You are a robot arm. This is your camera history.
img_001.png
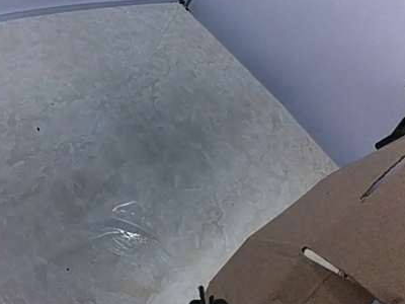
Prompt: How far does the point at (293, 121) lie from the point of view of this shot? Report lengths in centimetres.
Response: I'd estimate 79.8 centimetres.

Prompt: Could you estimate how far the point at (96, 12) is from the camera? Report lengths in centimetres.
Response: About 68.3 centimetres from the camera.

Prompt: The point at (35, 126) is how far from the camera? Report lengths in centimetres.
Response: Somewhere near 45.6 centimetres.

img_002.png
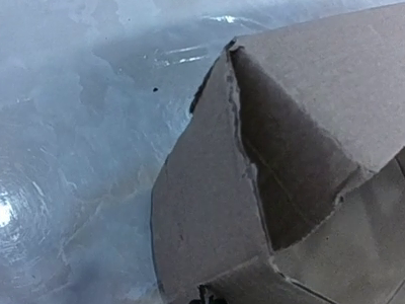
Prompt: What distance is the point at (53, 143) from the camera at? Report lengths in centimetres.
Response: 15.1 centimetres or so.

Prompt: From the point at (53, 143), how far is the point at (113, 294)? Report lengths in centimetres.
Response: ~7.2 centimetres

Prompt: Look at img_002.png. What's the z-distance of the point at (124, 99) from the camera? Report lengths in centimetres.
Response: It's 17.2 centimetres away.

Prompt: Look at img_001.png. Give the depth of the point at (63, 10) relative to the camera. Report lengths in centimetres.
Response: Roughly 63.7 centimetres.

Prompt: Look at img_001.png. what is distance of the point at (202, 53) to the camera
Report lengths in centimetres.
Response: Around 77.9 centimetres.

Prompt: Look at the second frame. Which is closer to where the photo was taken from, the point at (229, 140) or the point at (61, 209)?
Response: Going with the point at (229, 140).

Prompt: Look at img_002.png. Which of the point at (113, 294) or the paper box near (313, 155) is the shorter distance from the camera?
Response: the paper box near (313, 155)

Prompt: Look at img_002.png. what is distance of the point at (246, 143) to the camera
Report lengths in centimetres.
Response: 9.3 centimetres.

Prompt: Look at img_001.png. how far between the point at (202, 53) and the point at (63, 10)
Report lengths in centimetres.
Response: ~31.7 centimetres

